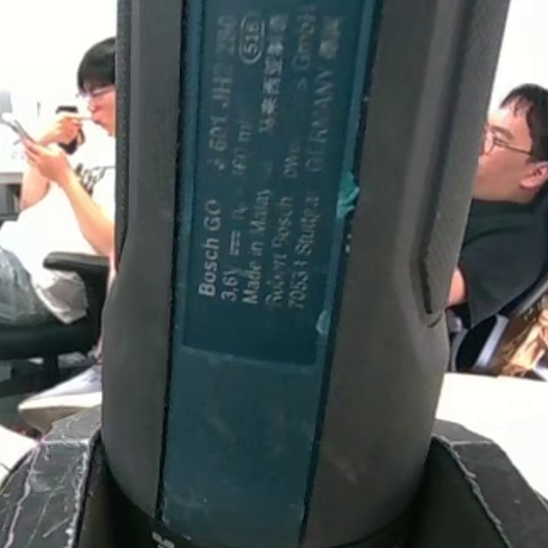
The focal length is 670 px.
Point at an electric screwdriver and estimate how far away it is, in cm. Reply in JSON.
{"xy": [311, 82], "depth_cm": 5.7}
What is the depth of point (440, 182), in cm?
6.1
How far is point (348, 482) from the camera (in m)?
0.069
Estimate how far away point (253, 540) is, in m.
0.070
